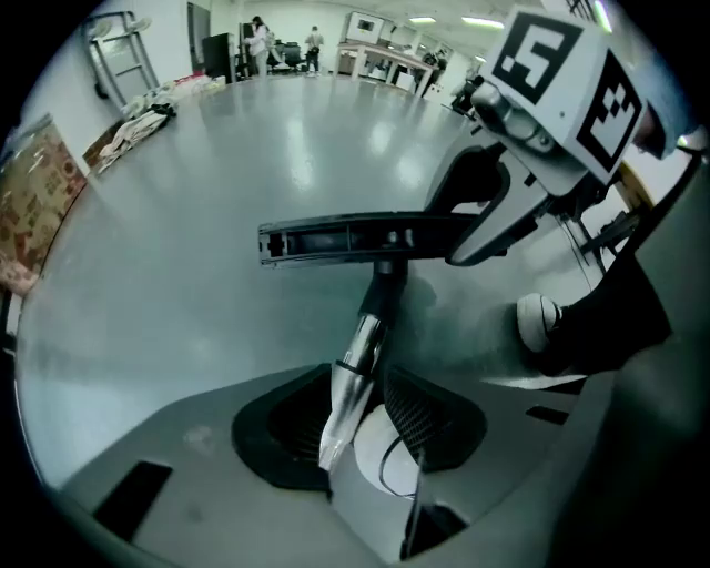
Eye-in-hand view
Tell me how far into the scene the long black plastic floor nozzle seen at x=344, y=240 sits, measured from the camera. (Unit: inches) Answer: 5.6
Please tell me the depth of the silver metal wand tube seen at x=365, y=344 as seen from the camera. (Unit: inches) Answer: 6.3
Tell me the distance from the viewpoint to pixel x=293, y=293. (Unit: inches) Answer: 6.9
In this picture, how far from the camera is pixel x=263, y=178, in inches? Answer: 9.2
Of pixel x=229, y=274 and pixel x=291, y=253, which lies nearer to the camera? Answer: pixel x=291, y=253
